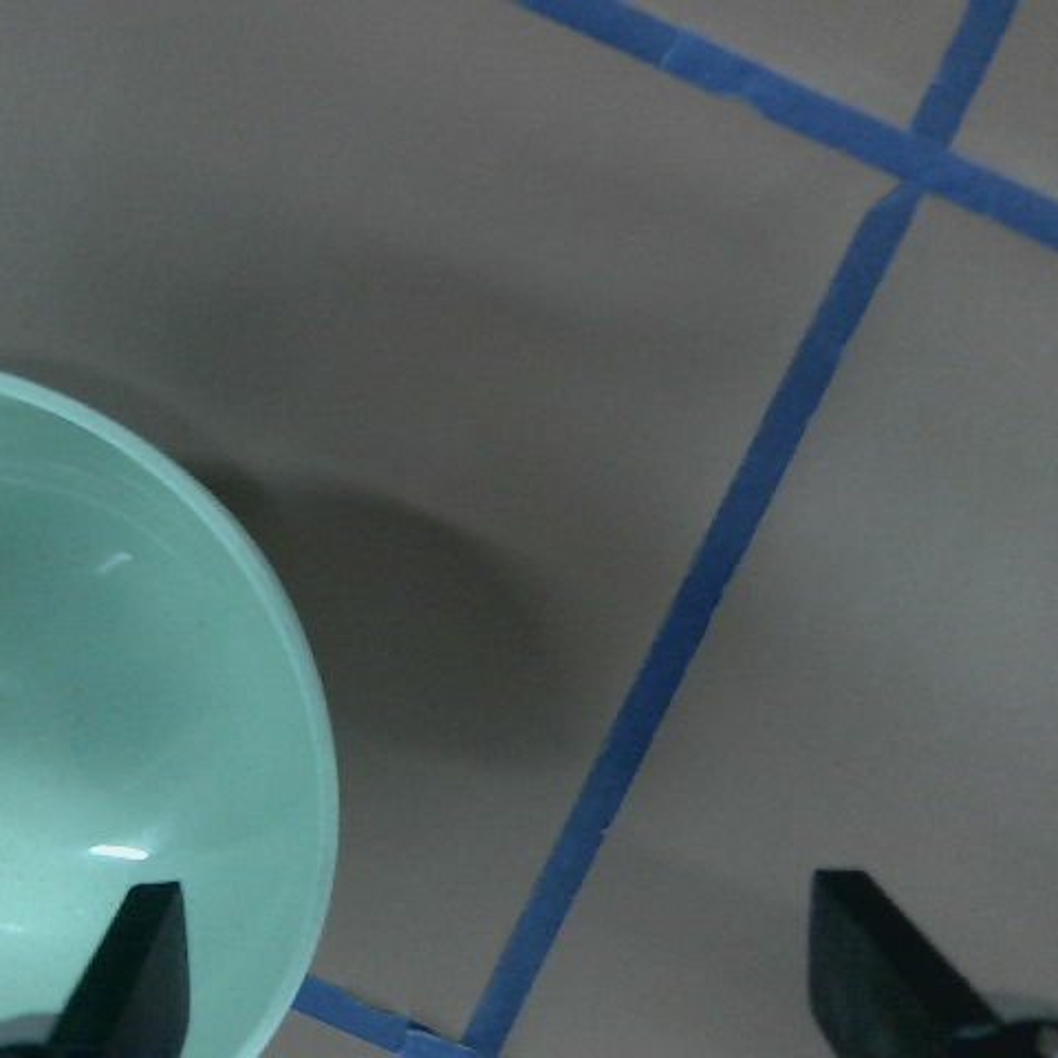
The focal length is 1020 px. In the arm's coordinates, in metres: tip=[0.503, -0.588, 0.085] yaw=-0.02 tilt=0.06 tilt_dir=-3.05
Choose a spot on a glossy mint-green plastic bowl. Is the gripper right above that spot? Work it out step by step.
Glossy mint-green plastic bowl: at (12, 688)
Going straight down, the gripper lands at: (486, 743)
Gap right in the image ~ -0.107 m
Gap up in the image ~ 0.015 m
Image right, in the arm's axes = (cos(yaw), sin(yaw)) = (cos(-0.02), sin(-0.02)) = (1.000, -0.020)
Image up, in the arm's axes = (-sin(yaw), cos(yaw)) = (0.020, 1.000)
Move = gap right * image right + gap up * image up = -0.107 * (1.000, -0.020) + 0.015 * (0.020, 1.000) = (-0.107, 0.017) m
New position = tip + move = (0.503, -0.588) + (-0.107, 0.017) = (0.396, -0.571) m
Distance to move = sqrt((-0.107)**2 + 0.017**2) = 0.108 m
Lined up (within 0.02 m)? 0.108 >= 0.02, so no
